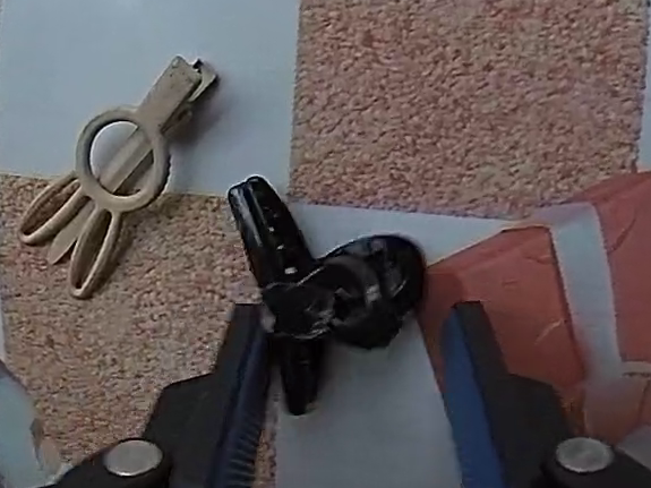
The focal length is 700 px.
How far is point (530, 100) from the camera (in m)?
0.121
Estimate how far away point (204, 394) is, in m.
0.091
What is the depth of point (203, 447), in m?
0.081
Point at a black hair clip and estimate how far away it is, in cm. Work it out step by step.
Location: (356, 296)
Edge pixels: (261, 299), (422, 255)
Apparent span = sqrt((422 - 261)^2 + (299 - 255)^2) = 167 px
Actual span ≈ 3.0 cm
Depth = focal length * actual span / apparent span = 700 * 3.0 / 167 = 12.6 cm
